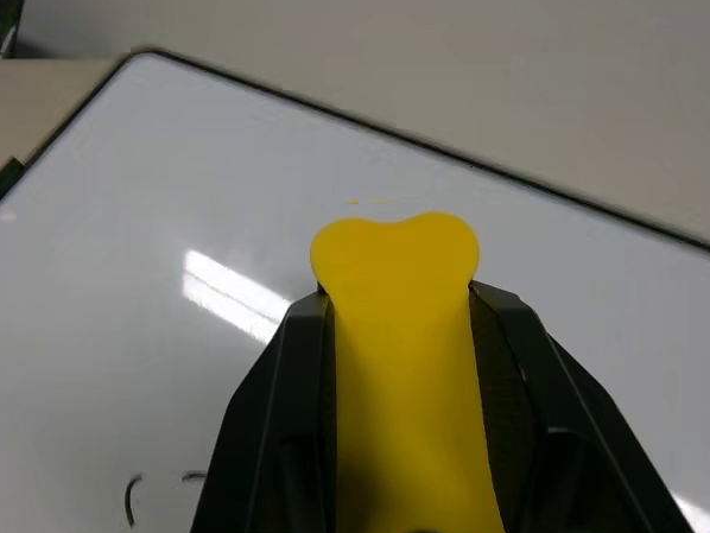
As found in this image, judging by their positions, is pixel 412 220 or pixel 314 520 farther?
pixel 412 220

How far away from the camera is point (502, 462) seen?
7.5 cm

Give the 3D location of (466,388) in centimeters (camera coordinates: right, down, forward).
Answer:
(2.1, 2.4, 9.1)

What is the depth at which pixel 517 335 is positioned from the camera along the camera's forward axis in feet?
0.246

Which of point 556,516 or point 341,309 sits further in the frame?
point 341,309

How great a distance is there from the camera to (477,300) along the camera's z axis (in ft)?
0.303

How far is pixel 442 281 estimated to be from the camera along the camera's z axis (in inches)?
3.91

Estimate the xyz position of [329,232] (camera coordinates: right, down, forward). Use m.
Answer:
(-0.006, -0.008, 0.107)

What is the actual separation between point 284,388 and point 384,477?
33 mm

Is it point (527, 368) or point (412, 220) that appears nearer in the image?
point (527, 368)

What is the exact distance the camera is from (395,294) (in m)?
0.098

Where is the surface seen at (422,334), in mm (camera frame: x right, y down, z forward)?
(14, 14, 95)

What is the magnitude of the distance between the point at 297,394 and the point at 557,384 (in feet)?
0.122

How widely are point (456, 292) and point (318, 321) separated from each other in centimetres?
3.3

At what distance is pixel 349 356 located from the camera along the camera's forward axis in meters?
0.093

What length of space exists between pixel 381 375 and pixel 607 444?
0.136 ft

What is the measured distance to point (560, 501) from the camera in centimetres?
6.5

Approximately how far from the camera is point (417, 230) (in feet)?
0.346

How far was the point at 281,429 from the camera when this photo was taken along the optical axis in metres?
0.062

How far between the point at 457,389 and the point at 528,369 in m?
0.025

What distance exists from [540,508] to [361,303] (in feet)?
0.157
